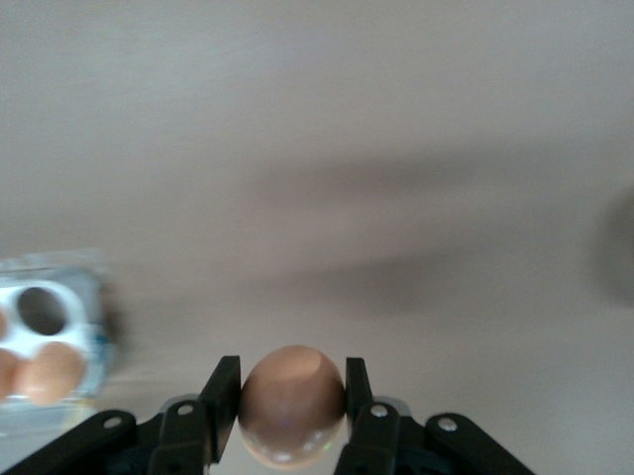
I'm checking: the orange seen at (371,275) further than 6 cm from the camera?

Not in this picture.

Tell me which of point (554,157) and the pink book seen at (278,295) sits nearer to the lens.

No pink book in this image.

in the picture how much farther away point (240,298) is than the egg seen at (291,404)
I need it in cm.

18.5

